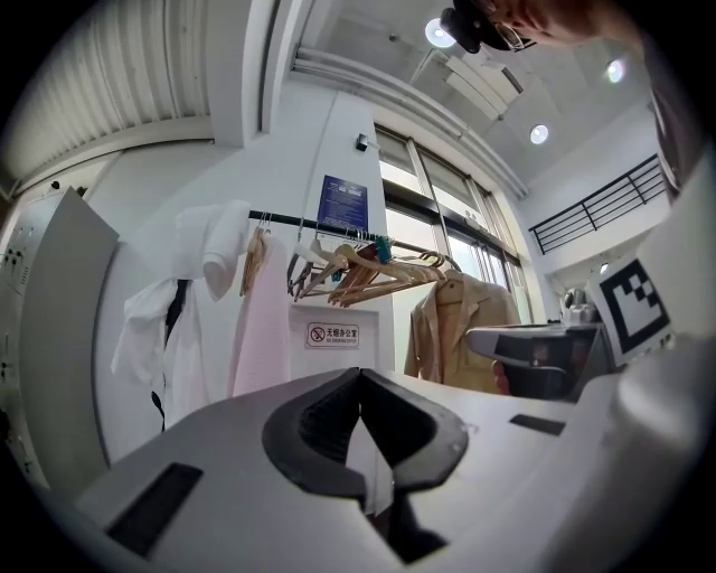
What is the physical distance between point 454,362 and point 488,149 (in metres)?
4.38

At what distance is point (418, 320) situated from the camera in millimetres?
766

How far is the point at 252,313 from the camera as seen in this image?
0.625 ft

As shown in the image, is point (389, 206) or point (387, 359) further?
point (389, 206)

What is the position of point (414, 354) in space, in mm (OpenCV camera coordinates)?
(268, 325, 749)

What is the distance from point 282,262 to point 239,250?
0.818ft

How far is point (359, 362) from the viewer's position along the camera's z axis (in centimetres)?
75.1

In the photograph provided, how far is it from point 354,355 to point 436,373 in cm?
36.9

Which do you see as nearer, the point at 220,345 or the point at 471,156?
the point at 220,345

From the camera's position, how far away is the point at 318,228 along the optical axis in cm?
50.4

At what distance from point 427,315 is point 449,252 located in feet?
4.16

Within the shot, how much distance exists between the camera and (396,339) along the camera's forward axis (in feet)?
3.07

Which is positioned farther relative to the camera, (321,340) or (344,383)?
(321,340)

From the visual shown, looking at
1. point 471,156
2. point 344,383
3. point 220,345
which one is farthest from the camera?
point 471,156

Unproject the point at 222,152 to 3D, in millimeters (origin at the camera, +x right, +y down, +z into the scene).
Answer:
(-915, -898, 770)

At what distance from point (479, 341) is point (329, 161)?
4.432ft

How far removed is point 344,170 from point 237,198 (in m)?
0.72

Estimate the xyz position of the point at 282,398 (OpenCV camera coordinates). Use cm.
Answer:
(-3.5, 5.3, 6.6)

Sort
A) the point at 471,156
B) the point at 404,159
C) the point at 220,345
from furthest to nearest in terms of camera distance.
the point at 471,156
the point at 404,159
the point at 220,345

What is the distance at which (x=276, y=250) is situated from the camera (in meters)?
0.24

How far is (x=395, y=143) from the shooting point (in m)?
2.42

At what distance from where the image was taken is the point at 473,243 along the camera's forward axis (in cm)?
212.0

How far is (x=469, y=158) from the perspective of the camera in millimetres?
2678
